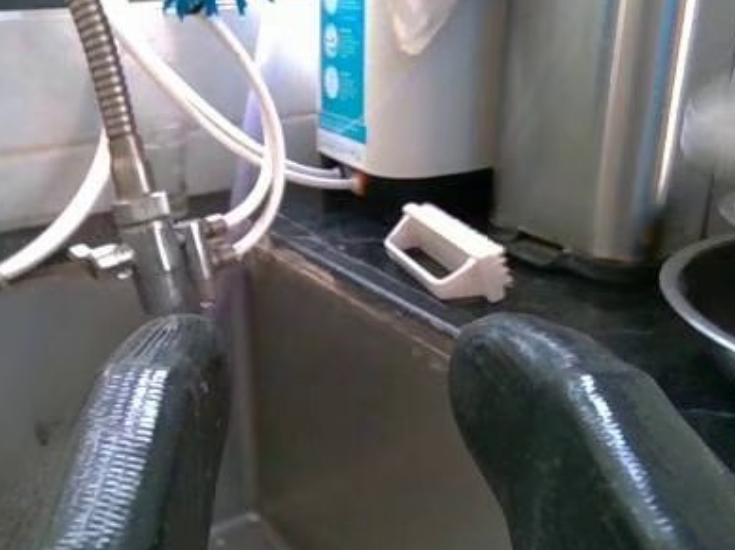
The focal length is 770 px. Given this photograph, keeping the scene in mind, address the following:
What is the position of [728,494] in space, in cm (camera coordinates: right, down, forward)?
(2.9, 1.8, 6.3)

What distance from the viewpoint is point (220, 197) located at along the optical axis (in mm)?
474

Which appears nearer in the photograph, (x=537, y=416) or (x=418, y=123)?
(x=537, y=416)

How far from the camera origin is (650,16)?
0.333 meters

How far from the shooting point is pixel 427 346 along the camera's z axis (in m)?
0.325

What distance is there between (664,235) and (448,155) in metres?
0.127

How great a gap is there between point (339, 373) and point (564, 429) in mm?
319

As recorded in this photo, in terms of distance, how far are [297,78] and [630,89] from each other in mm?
232

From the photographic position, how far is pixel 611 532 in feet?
0.212

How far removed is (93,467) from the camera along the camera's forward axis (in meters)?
0.060

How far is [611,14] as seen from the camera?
13.60 inches

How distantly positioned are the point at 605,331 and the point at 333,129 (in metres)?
0.223

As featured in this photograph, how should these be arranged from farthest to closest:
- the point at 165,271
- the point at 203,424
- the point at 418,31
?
the point at 418,31, the point at 165,271, the point at 203,424

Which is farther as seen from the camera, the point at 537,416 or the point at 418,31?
the point at 418,31

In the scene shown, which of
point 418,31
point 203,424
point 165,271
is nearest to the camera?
point 203,424

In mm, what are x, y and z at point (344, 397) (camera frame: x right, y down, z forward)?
(-13, 65, 389)

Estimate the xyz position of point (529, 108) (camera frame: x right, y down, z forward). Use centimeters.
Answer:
(7.9, -8.2, 38.1)

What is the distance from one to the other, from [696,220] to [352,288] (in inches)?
6.41

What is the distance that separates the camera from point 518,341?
0.088 metres

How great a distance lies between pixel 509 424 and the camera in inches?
3.40

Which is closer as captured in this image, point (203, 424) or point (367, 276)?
point (203, 424)

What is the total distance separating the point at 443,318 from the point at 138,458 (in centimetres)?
27.4

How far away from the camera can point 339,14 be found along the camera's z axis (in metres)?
0.438
